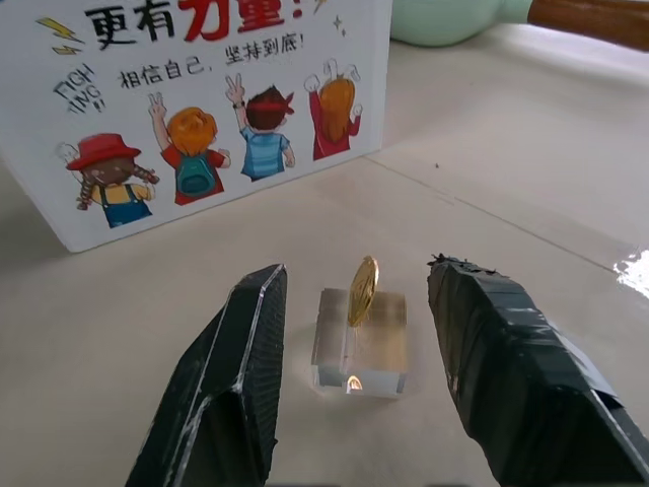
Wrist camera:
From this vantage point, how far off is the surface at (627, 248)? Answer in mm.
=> 184 mm.
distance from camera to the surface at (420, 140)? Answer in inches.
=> 9.8 in.
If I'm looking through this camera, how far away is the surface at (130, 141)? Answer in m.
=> 0.165 m.
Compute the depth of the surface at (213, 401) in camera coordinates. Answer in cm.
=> 6.0 cm.
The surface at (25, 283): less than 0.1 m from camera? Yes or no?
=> No.
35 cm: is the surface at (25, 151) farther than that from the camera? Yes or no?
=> No.
